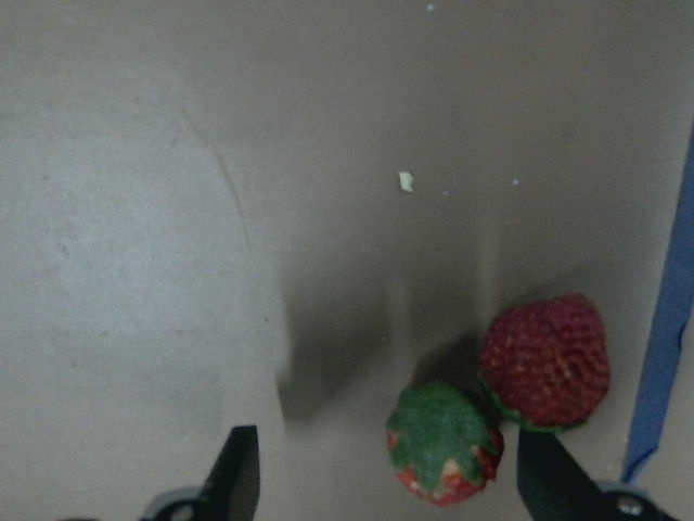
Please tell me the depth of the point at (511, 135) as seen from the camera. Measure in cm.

Around 13.0 centimeters.

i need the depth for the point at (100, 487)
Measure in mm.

Around 173 millimeters.

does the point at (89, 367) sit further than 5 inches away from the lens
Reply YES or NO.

YES.

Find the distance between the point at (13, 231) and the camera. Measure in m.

Around 0.143 meters.

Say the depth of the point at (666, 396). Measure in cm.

Around 15.4 centimeters.

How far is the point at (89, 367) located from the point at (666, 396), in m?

Around 0.179 meters.

